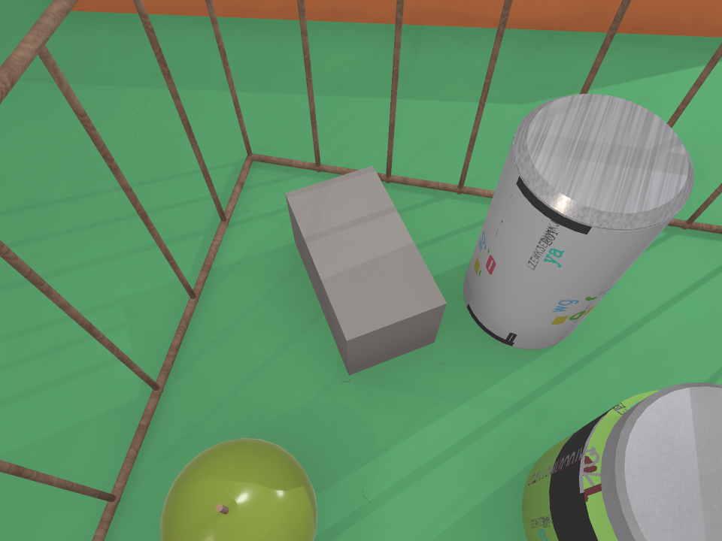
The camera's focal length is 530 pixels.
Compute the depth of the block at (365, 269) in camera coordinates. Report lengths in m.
0.25 m
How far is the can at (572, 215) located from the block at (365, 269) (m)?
0.10 m
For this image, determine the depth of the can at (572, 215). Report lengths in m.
0.18 m
